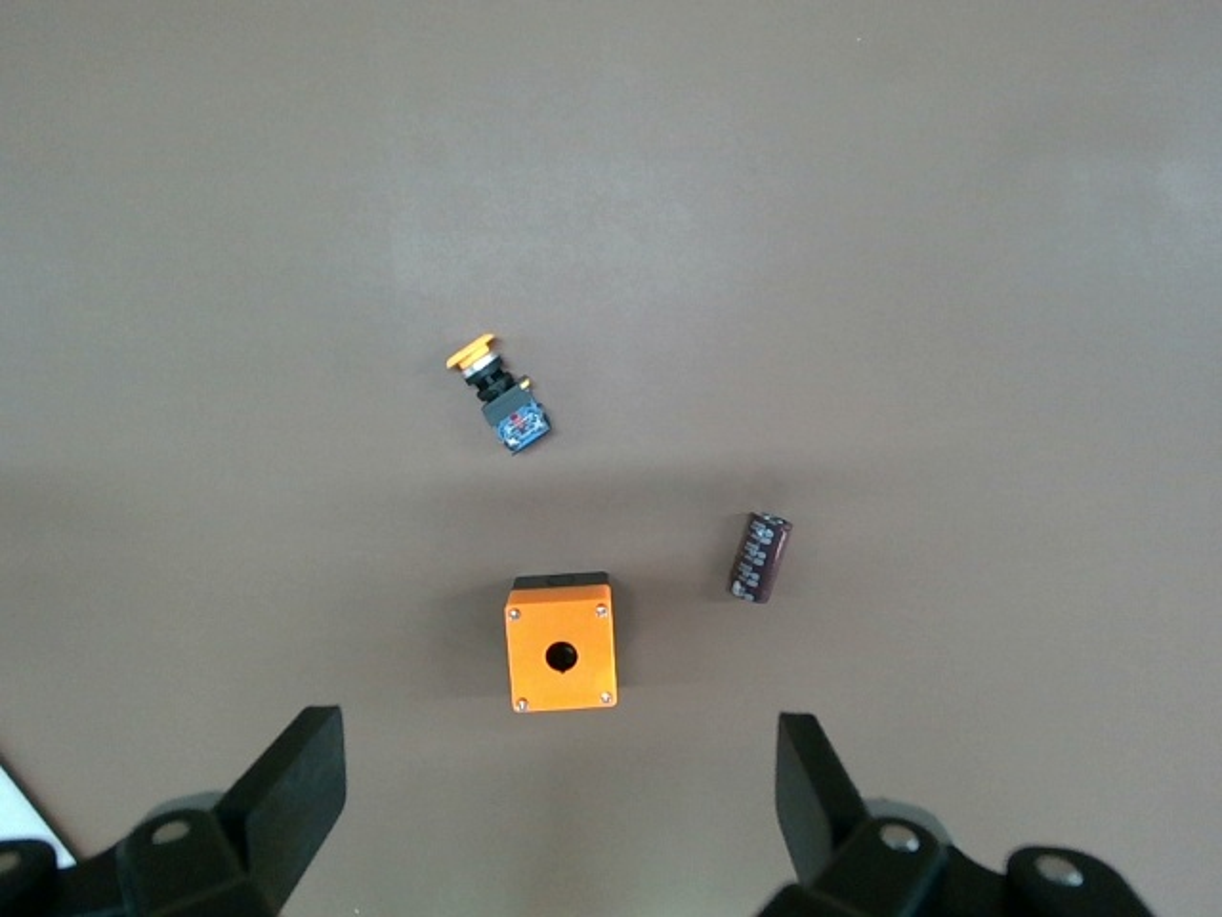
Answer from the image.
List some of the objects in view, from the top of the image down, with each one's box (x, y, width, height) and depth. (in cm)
black cylindrical capacitor: [729, 512, 63, 92]; 53.3 cm
yellow push button switch: [504, 573, 115, 140]; 51.2 cm

